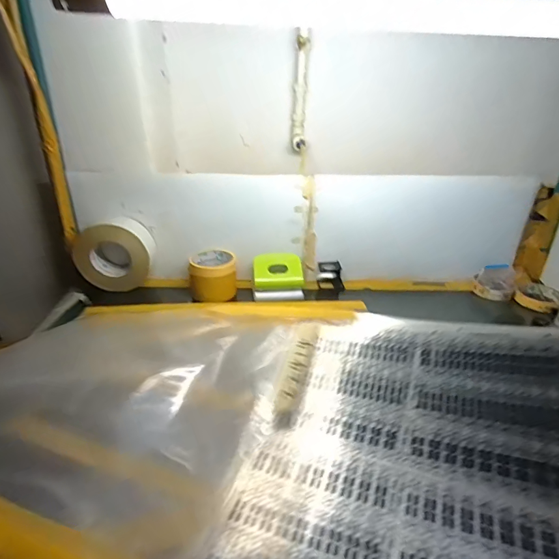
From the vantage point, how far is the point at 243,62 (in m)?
0.854

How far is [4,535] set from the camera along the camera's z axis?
32.2cm

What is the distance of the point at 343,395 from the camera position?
1.350 ft

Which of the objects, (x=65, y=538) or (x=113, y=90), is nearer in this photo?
(x=65, y=538)

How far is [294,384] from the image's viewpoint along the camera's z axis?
0.415 metres

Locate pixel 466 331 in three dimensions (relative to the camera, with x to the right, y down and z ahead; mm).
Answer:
(195, 54, 418)

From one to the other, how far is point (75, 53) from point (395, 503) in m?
0.798

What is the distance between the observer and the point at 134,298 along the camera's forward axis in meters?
0.868

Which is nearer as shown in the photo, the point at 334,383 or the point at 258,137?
the point at 334,383

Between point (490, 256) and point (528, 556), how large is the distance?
0.702 metres

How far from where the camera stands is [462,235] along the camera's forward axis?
0.872 m

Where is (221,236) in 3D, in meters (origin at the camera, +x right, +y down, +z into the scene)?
(-0.122, -0.091, 0.847)

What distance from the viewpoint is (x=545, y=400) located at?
35.4cm

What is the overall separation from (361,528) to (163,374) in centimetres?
26.3

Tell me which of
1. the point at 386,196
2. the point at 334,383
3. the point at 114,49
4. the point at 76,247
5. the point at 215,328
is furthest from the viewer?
the point at 386,196

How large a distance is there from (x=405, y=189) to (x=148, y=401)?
0.670 m

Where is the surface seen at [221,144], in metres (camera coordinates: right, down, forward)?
(-0.137, -0.322, 0.957)

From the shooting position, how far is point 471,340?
1.337ft

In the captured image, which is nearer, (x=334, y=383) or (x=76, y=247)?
(x=334, y=383)

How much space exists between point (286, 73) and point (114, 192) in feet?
1.416

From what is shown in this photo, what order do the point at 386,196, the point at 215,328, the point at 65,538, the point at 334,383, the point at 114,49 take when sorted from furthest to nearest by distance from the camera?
the point at 386,196 → the point at 114,49 → the point at 215,328 → the point at 334,383 → the point at 65,538

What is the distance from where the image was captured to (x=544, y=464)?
0.328 m

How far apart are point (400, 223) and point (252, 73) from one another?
1.502 feet
